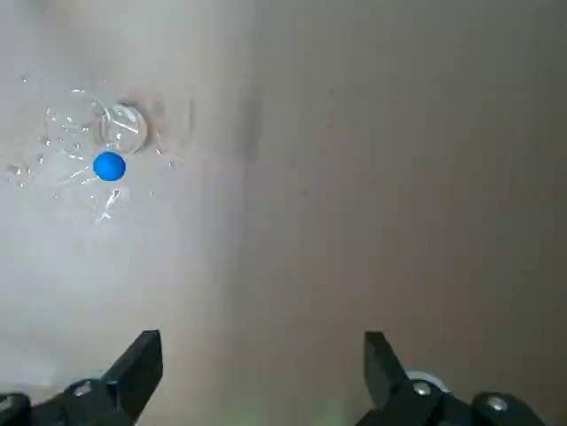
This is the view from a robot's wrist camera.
Distance from camera to the point at 469,50: does it exceed 200 millimetres?
Answer: Yes.
Estimate how far from the lens the point at 154,324 is. I need it in millimetres. Leave out the unit.
Answer: 640
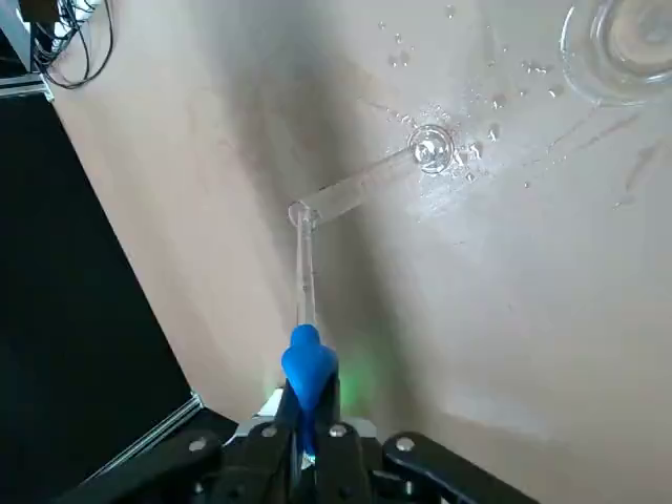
Distance from camera to the point at 582,402: does it exceed 950 millimetres?
Answer: No.
Estimate how far from the lens the point at 553,101 is. I need it in millimetres. Leave out the unit.
Answer: 404
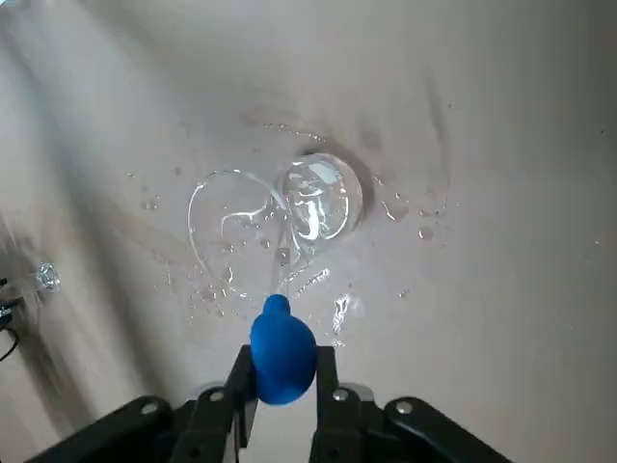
Distance from camera to the point at 30,249: does it exceed 1000 millimetres?
Answer: No.
Estimate how far from the lens the point at 119,391 is. I need it in millimetres. Leave out the unit.
Answer: 661
